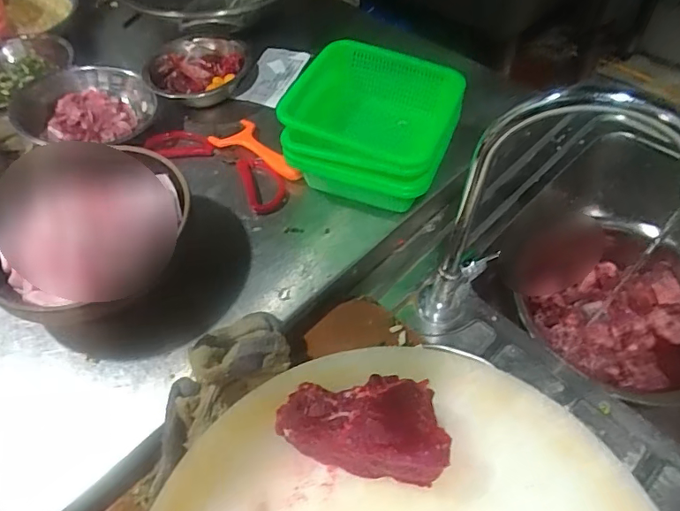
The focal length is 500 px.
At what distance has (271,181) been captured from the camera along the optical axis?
668 mm

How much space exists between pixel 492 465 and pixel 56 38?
89.3cm

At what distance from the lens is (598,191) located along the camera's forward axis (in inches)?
34.01

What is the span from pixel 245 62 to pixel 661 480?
74.2 centimetres

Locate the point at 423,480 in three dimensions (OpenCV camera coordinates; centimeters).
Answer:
(6.7, 18.1, 40.3)

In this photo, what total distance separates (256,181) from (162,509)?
41.1 centimetres

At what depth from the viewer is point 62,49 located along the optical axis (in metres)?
0.826

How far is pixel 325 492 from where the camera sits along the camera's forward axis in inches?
16.32

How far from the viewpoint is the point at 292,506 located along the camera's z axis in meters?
0.409

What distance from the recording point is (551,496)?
40.6 centimetres

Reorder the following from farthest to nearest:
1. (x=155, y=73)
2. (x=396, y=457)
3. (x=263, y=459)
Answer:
(x=155, y=73), (x=263, y=459), (x=396, y=457)

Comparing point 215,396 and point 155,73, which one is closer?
point 215,396

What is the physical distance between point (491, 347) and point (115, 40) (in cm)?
95.3

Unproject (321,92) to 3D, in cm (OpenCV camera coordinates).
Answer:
(-2.3, -20.7, 63.8)

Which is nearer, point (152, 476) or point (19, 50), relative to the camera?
point (152, 476)

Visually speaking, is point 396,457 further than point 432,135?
No

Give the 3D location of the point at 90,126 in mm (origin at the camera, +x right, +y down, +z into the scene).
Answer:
(-343, -177, 690)

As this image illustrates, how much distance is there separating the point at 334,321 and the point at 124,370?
0.222m

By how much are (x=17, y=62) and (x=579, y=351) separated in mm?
949

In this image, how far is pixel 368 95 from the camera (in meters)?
0.646

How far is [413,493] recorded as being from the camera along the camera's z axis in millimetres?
413

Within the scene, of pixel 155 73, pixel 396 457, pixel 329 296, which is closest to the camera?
pixel 396 457

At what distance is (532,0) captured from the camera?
68.40 inches
